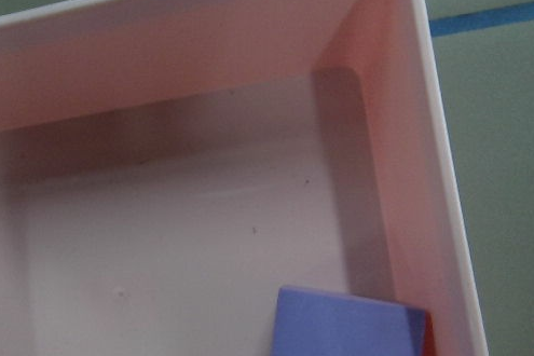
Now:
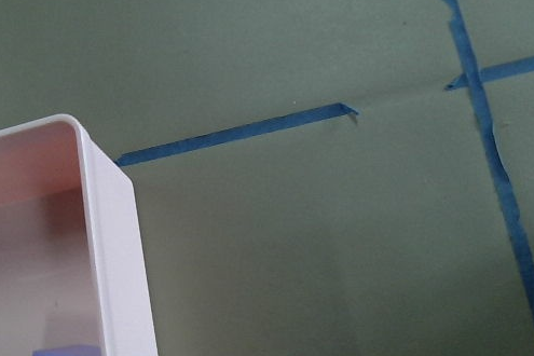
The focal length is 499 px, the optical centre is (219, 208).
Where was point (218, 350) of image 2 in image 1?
[489, 303]
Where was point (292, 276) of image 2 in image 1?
out of view
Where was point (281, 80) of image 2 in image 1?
out of view
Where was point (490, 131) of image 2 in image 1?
out of view
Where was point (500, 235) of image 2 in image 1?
out of view
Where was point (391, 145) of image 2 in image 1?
out of view
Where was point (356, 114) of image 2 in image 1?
out of view
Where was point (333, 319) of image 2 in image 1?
out of view
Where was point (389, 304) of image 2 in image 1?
out of view
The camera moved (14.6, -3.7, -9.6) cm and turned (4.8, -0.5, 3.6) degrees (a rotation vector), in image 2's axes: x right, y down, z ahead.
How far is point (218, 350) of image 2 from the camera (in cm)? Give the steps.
Match in image 1: (489, 303)
Lens distortion: small
Corrected for the turn = (489, 303) rotated by (-4.8, 0.5, -3.6) degrees = (507, 330)
Shift in x = 507 - 218 = 289 px
Pixels from centre = 507 - 219 = 288 px
Depth = (focal length * move right - pixels from centre * move ahead) / shift = (499 * 14.6 - 288 * (-9.6)) / 289 = (7285.4 - (-2764.8)) / 289 = 10050.2 / 289 = 34.8 cm
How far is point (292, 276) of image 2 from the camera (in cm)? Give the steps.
Match in image 1: out of view, so can't triangulate
Depth by eye ~ 34.6 cm
